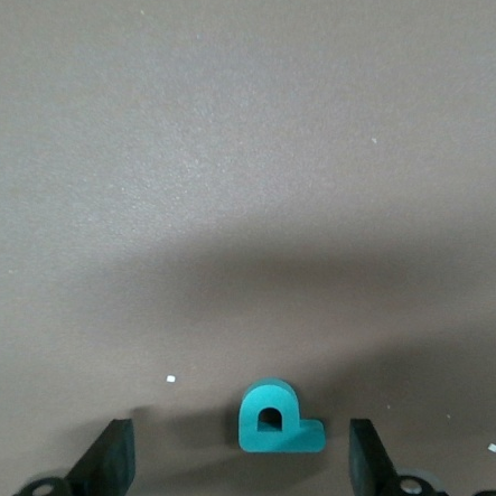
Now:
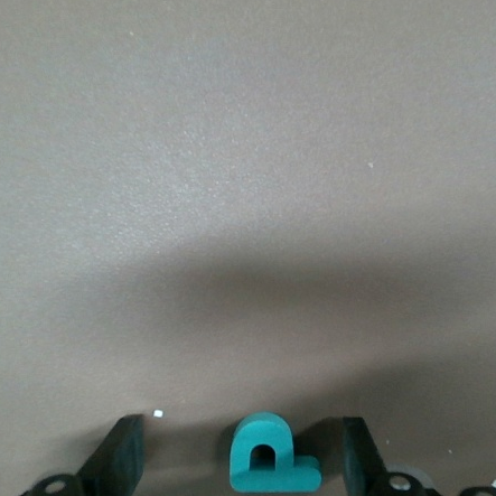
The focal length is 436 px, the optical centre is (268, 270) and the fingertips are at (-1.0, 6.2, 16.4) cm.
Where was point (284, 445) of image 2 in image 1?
[290, 409]
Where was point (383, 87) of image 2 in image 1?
[387, 64]
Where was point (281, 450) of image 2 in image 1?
[287, 413]
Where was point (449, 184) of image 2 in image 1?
[451, 158]
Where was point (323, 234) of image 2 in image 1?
[327, 207]
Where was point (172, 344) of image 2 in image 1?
[181, 330]
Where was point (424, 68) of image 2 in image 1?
[428, 45]
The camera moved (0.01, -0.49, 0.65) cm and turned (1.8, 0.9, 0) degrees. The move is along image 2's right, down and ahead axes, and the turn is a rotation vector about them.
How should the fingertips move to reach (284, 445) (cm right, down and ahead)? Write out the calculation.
Match in image 1: (290, 409)
Lens distortion: small
With the camera's turn undone = (290, 409) rotated by (-1.8, -0.9, 0) degrees = (283, 424)
Shift in y = 424 - 445 = -21 px
Pixels from centre = 424 - 270 = 154 px
Depth = (focal length * move down - pixels from centre * move ahead) / shift = (436 * (-0.49) - 154 * 0.65) / (-21) = (-213.64 - 100.1) / (-21) = -313.74 / (-21) = 14.9 cm
Right of the camera = (x - centre x) * depth / focal length = (284 - 268) * 14.9 / 436 = 0.5 cm
Down from the camera = (y - centre y) * depth / focal length = (445 - 270) * 14.9 / 436 = 6.0 cm
From the fingertips = (right, down, depth) - fingertips = (0.5, 6.0, 14.9) - (-1.0, 6.2, 16.4) = (1.5, -0.2, -1.5) cm
Between the fingers? yes
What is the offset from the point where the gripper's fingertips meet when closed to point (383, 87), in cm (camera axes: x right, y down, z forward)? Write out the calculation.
Match in image 1: (387, 64)
Lens distortion: small
With the camera's turn undone = (387, 64) rotated by (-1.8, -0.9, 0) degrees = (378, 81)
Shift in y = 81 - 87 = -6 px, too small to triangulate
Depth by eye ~ 14.5 cm
Right of the camera = (x - centre x) * depth / focal length = (383 - 268) * 14.5 / 436 = 3.8 cm
Down from the camera = (y - centre y) * depth / focal length = (87 - 270) * 14.5 / 436 = -6.1 cm
From the fingertips = (right, down, depth) - fingertips = (3.8, -6.1, 14.5) - (-1.0, 6.2, 16.4) = (4.8, -12.3, -1.9) cm
Between the fingers? no
